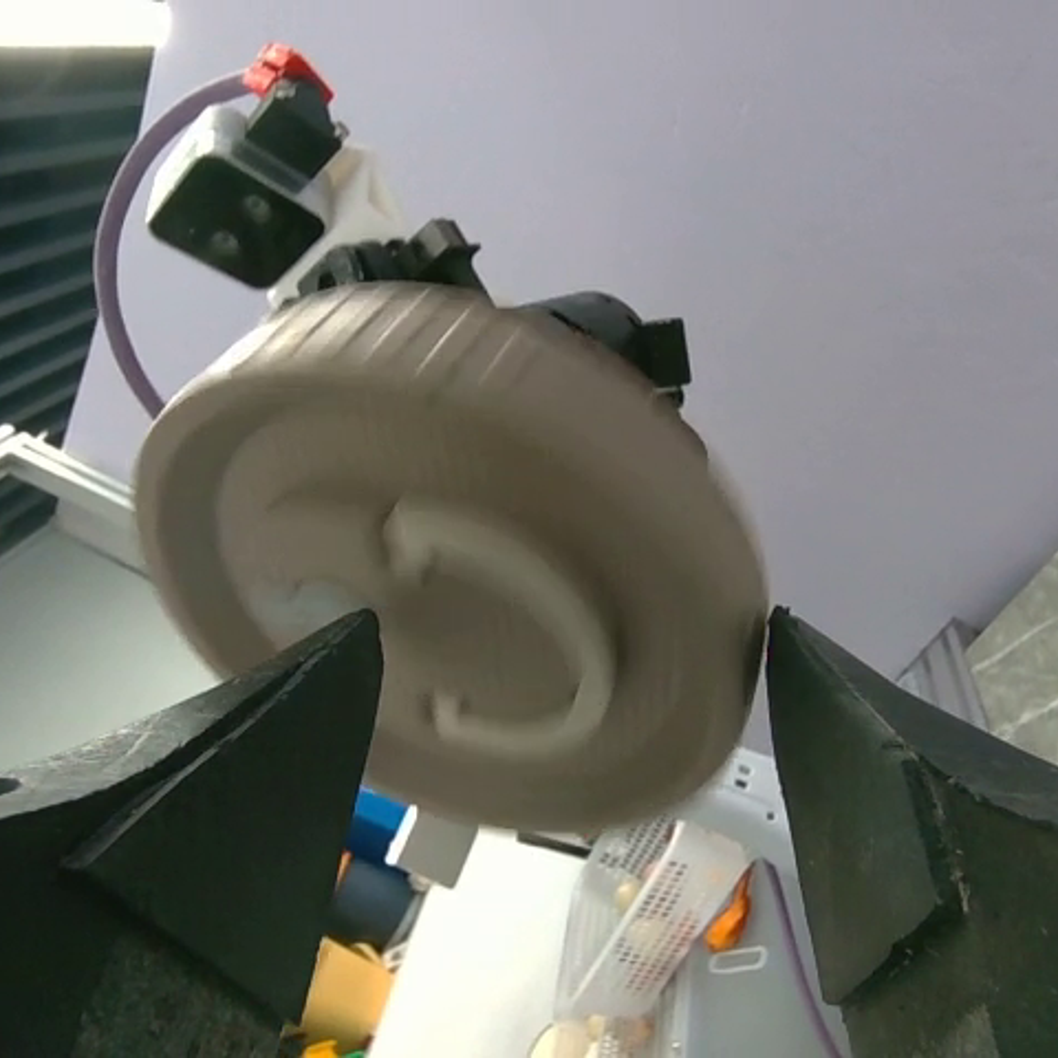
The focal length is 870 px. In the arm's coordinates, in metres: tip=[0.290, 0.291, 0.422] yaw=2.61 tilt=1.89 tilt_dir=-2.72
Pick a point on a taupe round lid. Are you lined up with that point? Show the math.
Taupe round lid: at (430, 457)
Going straight down, the gripper lands at: (569, 631)
Offset right in the picture ≈ 0.019 m (measured parallel to the ground, though from here the point appears left of the landing spot)
Offset up in the picture ≈ -0.019 m (measured parallel to the ground, though from here the point appears above the landing spot)
Picture right, in the arm's axes = (cos(yaw), sin(yaw)) = (cos(2.61), sin(2.61)) = (-0.862, 0.507)
Picture up, in the arm's axes = (-sin(yaw), cos(yaw)) = (-0.507, -0.862)
Move = offset right · picture right + offset up · picture up = 0.019 · (-0.862, 0.507) + (-0.019) · (-0.507, -0.862) = (-0.007, 0.026) m
Goal = tip + move = (0.290, 0.291) + (-0.007, 0.026) = (0.283, 0.317) m
Length of the move = √((-0.007)² + 0.026²) = 0.027 m
Lined up (within 0.02 m)? 0.027 ≥ 0.02, so no
